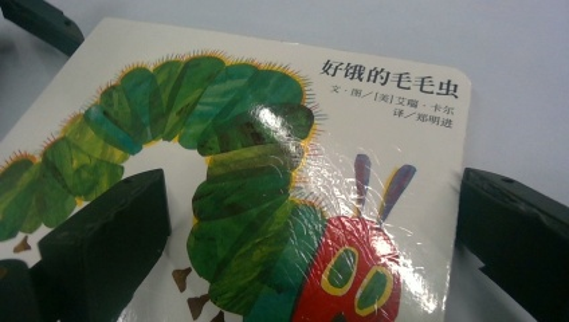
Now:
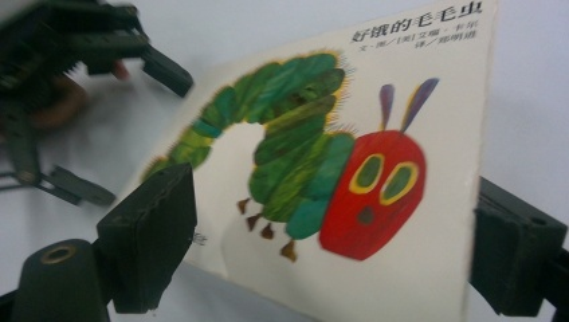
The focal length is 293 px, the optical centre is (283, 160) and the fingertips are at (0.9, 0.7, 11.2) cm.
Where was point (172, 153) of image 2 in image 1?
[49, 154]
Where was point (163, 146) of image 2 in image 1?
[34, 138]
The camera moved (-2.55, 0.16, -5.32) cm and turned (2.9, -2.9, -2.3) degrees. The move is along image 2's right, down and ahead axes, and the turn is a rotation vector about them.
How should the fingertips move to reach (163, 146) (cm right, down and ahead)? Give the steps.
In image 1: (34, 138)
Lens distortion: small
With the camera's turn undone = (34, 138) rotated by (-2.9, 2.9, 2.3) degrees = (60, 144)
Disparity in x = 60 - 163 = -103 px
Pixels from centre = 60 - 283 = -223 px
Depth = (focal length * move right - pixels from centre * move ahead) / disparity = (293 * (-2.55) - (-223) * (-5.32)) / (-103) = (-747.15 - 1186.36) / (-103) = -1933.51 / (-103) = 18.8 cm
Right of the camera = (x - centre x) * depth / focal length = (163 - 283) * 18.8 / 293 = -7.7 cm
Down from the camera = (y - centre y) * depth / focal length = (146 - 160) * 18.8 / 293 = -0.9 cm
From the fingertips = (right, down, depth) - fingertips = (-7.7, -0.9, 18.8) - (0.9, 0.7, 11.2) = (-8.6, -1.6, 7.6) cm
Between the fingers? no
